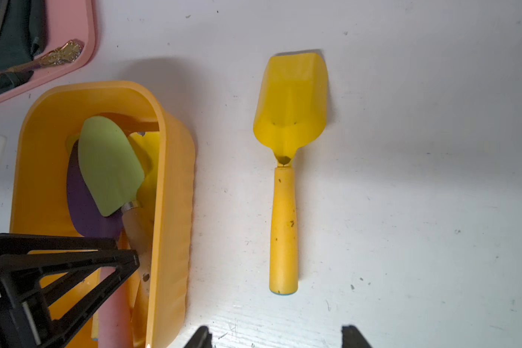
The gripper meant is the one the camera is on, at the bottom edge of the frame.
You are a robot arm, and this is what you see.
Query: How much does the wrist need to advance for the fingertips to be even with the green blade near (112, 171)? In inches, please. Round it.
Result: Roughly 7 in.
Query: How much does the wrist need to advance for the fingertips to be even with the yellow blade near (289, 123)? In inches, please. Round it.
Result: Roughly 6 in.
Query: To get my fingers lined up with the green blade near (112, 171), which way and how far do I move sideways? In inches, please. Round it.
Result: Left: 6 in.
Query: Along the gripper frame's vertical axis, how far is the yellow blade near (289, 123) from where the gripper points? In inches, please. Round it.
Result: Up: 2 in.
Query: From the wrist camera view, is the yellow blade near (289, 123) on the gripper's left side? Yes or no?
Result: No.
